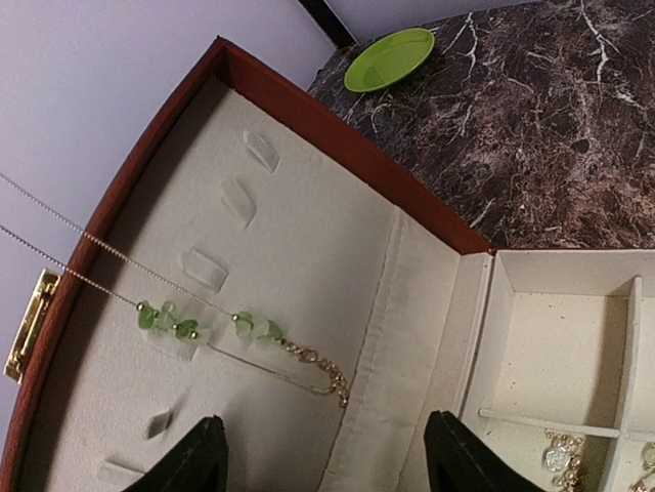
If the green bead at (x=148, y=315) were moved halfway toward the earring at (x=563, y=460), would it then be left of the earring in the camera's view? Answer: yes
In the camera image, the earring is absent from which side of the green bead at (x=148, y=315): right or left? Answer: left
